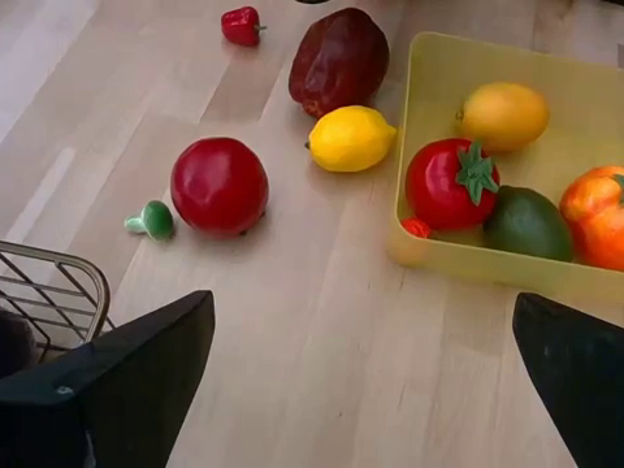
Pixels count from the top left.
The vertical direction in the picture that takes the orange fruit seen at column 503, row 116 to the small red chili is up.
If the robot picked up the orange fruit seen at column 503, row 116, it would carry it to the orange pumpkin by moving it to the right in the frame.
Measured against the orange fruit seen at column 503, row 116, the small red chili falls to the left in the image.
